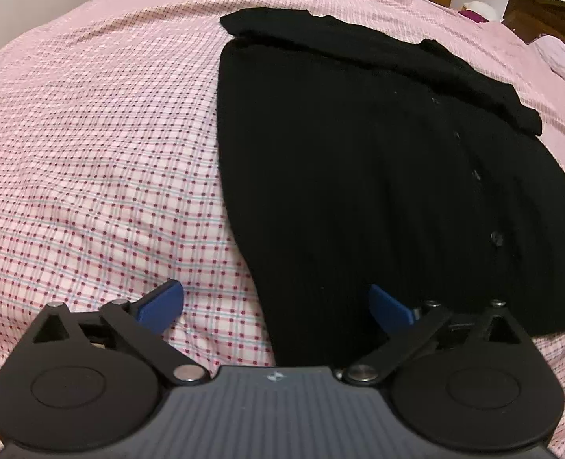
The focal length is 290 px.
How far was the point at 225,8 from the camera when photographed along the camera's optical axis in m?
0.36

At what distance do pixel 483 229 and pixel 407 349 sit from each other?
146 millimetres

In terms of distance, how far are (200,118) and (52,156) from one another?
4.43 inches

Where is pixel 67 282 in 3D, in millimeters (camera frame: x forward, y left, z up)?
(118, 107, -28)

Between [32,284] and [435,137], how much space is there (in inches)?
11.63

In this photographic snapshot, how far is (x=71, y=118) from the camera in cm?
17.7

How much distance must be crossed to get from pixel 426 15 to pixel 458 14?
0.54 metres

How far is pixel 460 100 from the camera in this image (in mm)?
291

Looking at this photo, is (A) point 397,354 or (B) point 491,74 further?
(B) point 491,74

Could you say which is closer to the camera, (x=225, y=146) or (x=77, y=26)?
(x=225, y=146)

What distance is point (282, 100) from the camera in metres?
0.21

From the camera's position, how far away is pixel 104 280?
12.6cm

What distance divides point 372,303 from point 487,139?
236 mm

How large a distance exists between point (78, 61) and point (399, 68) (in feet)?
1.21

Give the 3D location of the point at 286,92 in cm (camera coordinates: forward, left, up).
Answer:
(21.3, -0.3, 10.7)

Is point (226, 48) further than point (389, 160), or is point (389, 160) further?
point (226, 48)

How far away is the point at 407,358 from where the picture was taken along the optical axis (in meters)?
0.07

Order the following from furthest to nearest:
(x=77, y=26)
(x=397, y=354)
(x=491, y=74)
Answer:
(x=491, y=74), (x=77, y=26), (x=397, y=354)

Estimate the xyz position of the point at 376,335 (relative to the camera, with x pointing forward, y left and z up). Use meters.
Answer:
(0.130, -0.045, -0.051)

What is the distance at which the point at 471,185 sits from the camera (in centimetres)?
18.9

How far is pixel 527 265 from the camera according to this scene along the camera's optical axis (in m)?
0.16

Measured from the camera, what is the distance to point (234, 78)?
0.22 m

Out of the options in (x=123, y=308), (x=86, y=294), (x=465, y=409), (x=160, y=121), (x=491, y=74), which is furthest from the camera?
(x=491, y=74)
